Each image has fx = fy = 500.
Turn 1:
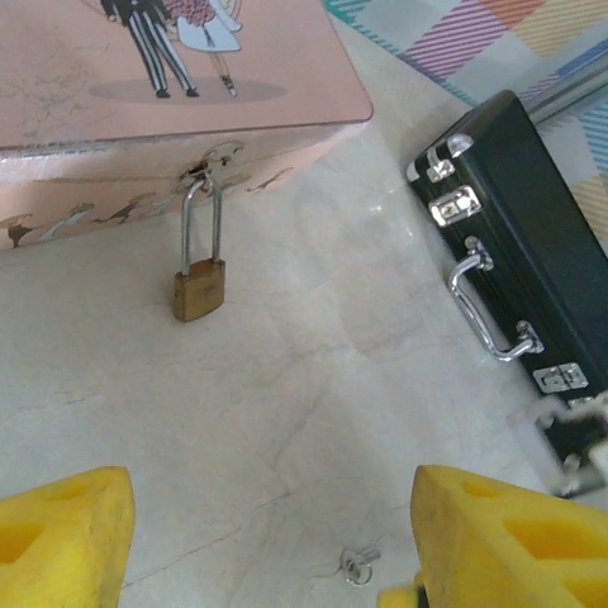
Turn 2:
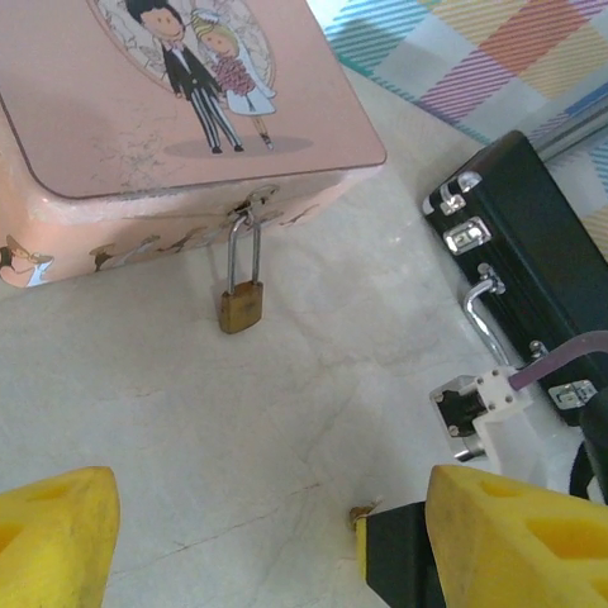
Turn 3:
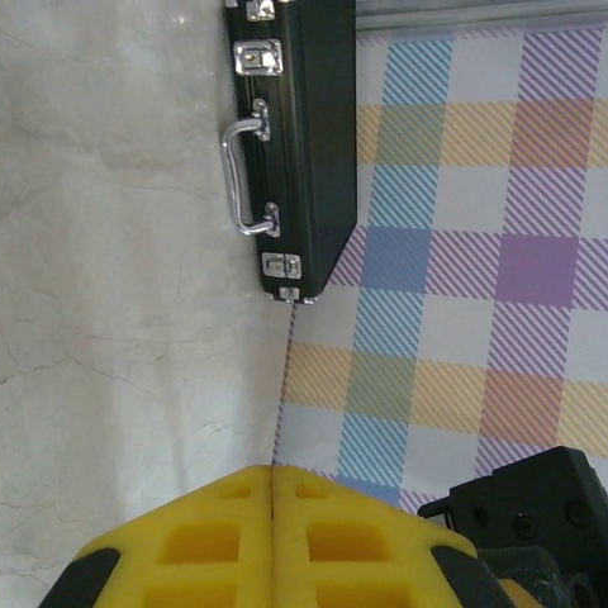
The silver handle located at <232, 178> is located 38.2 cm from the end effector's fingertips.
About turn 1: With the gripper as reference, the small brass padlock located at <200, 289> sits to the left.
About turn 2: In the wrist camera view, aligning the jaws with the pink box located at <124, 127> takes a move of 6.3 cm left and 4.7 cm up.
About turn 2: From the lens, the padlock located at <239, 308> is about 30.3 cm away.
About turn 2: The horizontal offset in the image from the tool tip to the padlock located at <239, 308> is 1.7 cm left.
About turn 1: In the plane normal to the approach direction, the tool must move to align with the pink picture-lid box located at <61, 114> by 6.7 cm left and 5.8 cm up.
